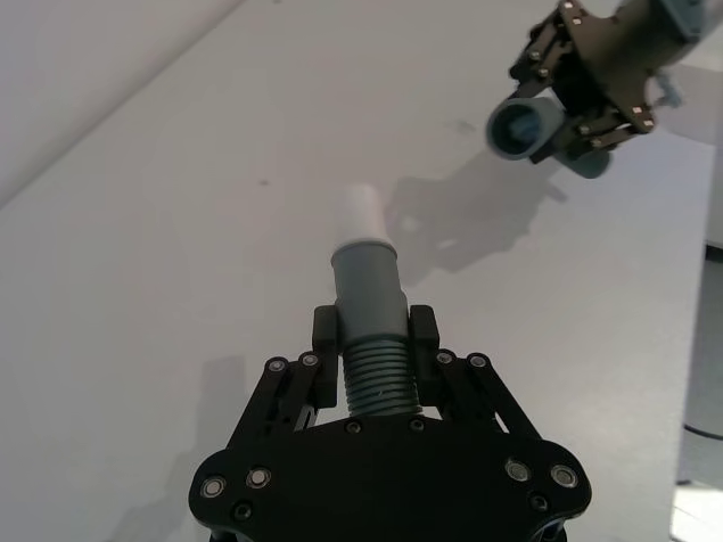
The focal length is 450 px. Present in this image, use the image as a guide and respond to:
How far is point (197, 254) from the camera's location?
309mm

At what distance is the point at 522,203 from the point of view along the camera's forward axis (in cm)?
37.7

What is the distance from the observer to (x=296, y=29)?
50.2 cm

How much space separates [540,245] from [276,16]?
396 millimetres

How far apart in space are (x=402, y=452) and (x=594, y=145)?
0.744 feet

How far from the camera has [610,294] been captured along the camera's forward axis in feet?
1.060

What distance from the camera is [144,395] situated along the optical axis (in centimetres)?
25.0

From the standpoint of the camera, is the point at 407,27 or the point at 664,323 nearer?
the point at 664,323

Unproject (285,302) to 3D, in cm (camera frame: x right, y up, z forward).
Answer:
(-5.1, -2.1, 30.0)

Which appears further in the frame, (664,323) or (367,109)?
(367,109)

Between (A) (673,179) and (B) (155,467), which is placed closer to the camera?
(B) (155,467)

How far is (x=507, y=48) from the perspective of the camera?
52.5 centimetres

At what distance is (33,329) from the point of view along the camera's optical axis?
262 mm

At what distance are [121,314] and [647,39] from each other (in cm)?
37.4

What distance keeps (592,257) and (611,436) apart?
0.132 metres

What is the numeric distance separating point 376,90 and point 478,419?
39.7 cm

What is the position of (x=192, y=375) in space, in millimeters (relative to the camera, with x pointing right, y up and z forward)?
(-99, -61, 261)

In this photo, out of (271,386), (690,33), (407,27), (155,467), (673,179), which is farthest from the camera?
(407,27)

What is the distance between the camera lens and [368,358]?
0.156 m

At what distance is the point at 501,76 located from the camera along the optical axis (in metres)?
0.491

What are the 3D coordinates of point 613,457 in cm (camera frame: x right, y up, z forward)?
(15.3, -11.3, 27.0)

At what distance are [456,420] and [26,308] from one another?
0.878 ft

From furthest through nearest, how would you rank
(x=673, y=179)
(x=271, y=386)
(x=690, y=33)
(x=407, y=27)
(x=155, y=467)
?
(x=407, y=27), (x=673, y=179), (x=690, y=33), (x=155, y=467), (x=271, y=386)
